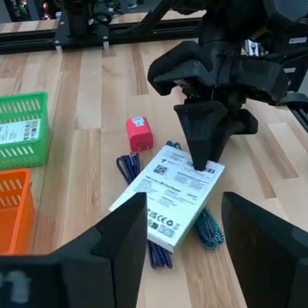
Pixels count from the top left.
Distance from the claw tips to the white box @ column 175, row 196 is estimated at 19.3 cm.
